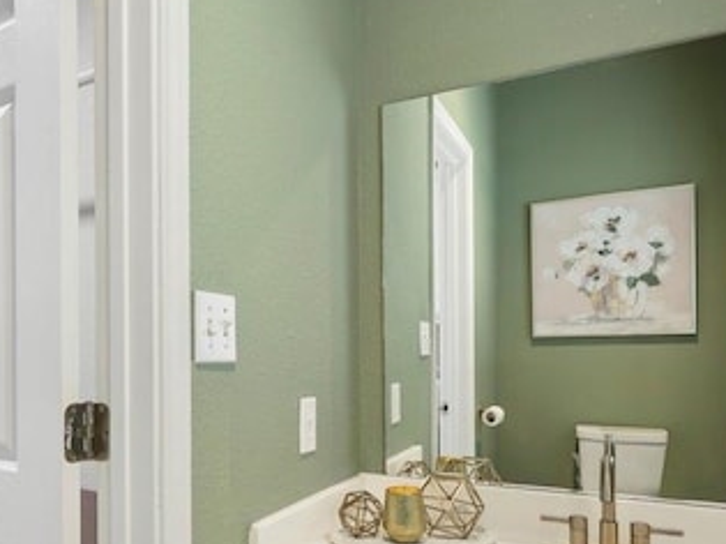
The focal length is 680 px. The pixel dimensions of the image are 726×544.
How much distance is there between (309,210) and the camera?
144 cm

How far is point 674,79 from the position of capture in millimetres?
1512

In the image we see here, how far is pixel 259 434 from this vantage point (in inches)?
47.2

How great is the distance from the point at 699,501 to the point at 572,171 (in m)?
0.72

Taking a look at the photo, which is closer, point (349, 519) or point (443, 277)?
point (349, 519)

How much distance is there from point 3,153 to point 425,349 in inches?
40.3

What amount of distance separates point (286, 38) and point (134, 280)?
649 mm

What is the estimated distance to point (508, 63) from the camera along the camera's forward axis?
5.29 ft

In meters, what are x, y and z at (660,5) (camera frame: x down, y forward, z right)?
(-0.51, 1.52, 0.56)

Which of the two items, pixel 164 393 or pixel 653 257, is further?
pixel 653 257

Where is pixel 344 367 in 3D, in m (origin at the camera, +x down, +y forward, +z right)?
(0.22, 1.55, -0.05)

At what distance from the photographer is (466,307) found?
1.67 meters

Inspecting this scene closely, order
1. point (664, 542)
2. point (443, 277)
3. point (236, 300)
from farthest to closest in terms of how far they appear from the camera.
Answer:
point (443, 277)
point (664, 542)
point (236, 300)

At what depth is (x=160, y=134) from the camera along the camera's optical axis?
100cm

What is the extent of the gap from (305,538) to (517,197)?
901 millimetres

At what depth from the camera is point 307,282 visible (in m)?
1.41

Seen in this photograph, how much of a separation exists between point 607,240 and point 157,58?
102 cm

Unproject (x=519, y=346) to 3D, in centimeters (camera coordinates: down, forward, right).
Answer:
(18, 163, 34)

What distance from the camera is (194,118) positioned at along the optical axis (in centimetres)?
109

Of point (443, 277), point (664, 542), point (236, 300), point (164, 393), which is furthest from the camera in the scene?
point (443, 277)

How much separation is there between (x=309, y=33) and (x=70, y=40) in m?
0.59

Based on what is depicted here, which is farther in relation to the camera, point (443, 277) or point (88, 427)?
point (443, 277)

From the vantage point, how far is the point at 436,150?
1.69 metres
